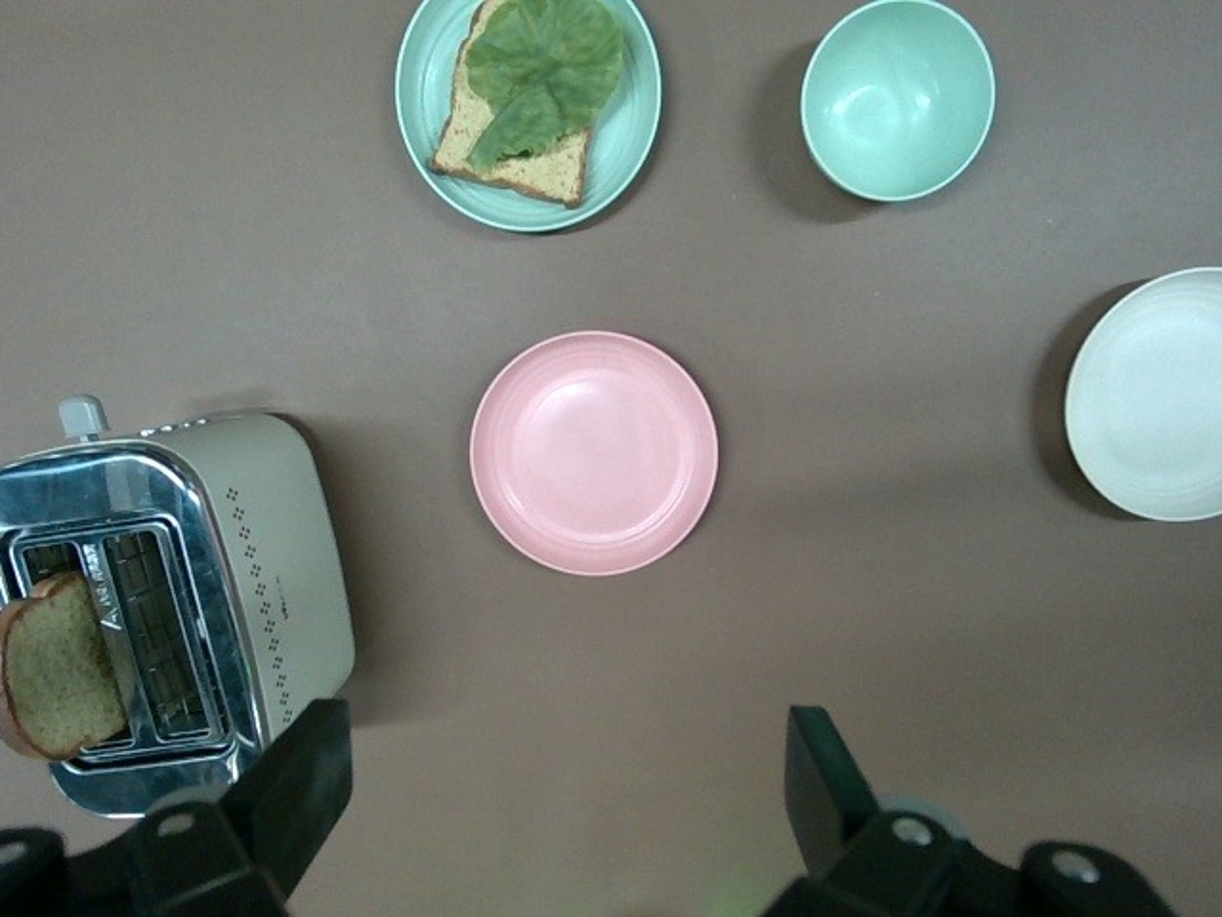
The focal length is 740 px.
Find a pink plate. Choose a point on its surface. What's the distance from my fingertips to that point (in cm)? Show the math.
Where the fingertips would meet: pixel (570, 746), depth: about 16.4 cm
Pink plate: pixel (592, 453), depth: about 61.4 cm
Ahead = object depth - fingertip depth = 61.4 - 16.4 = 45.0 cm
Right of the fingertips: about -1.0 cm
Down from the fingertips: about -7.3 cm
Straight-line distance = sqrt(ahead^2 + right^2 + down^2) = sqrt(45.0^2 + (-1.0)^2 + (-7.3)^2) = 45.6 cm
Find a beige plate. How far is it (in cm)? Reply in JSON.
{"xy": [1156, 390], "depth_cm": 57.8}
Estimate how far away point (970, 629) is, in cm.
63.2
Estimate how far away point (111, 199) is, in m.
0.586
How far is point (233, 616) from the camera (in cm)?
46.1
